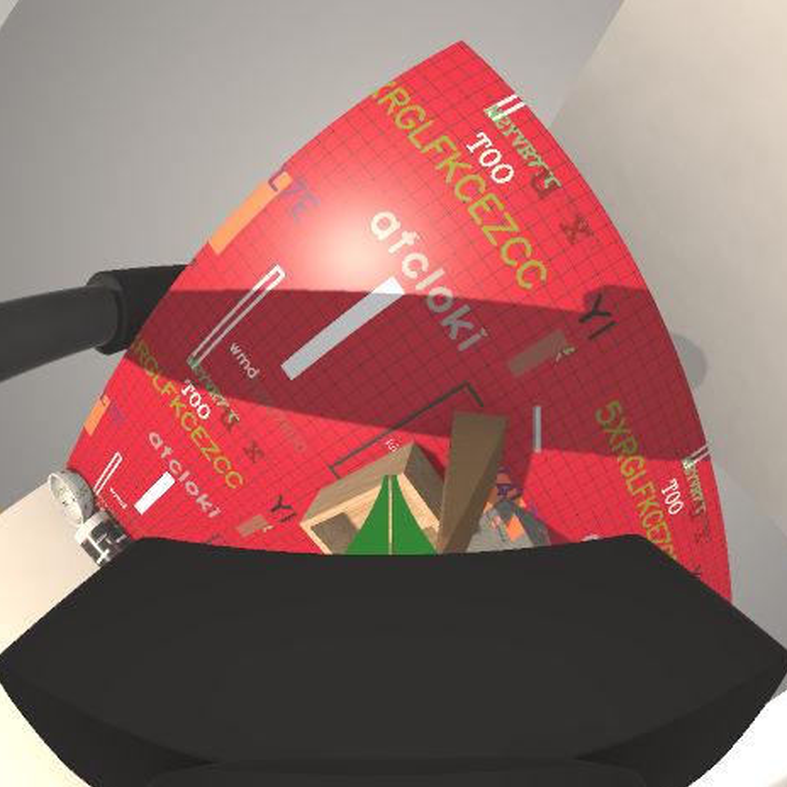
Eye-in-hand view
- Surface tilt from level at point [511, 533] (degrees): 58
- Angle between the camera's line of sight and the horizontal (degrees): 69
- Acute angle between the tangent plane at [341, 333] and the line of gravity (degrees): 90
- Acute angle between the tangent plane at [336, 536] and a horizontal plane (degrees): 90
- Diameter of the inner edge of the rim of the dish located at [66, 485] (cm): 8.7
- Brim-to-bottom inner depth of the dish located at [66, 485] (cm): 3.3
